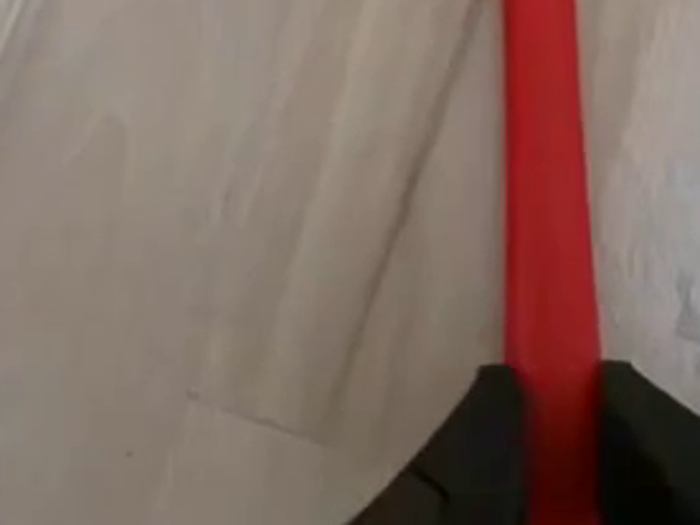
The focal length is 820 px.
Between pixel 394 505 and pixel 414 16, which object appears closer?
pixel 394 505

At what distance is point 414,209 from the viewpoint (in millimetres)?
94

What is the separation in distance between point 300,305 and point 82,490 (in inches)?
1.25

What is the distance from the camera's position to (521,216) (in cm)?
9.4

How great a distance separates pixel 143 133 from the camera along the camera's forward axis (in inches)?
3.84

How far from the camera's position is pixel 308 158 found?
95mm

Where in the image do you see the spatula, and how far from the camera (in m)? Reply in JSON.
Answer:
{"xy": [544, 100], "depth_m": 0.095}

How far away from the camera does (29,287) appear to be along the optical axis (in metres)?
0.099

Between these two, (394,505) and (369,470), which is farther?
(369,470)

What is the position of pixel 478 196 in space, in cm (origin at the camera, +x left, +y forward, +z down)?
(-1.5, 9.5, -0.8)

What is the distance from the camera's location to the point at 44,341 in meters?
0.098

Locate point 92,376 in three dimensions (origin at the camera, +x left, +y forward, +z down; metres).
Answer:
(0.028, 0.097, 0.013)

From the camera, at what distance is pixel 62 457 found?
0.097 m

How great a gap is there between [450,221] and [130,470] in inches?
1.78

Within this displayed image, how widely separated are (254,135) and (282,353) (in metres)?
0.025

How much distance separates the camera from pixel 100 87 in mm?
98
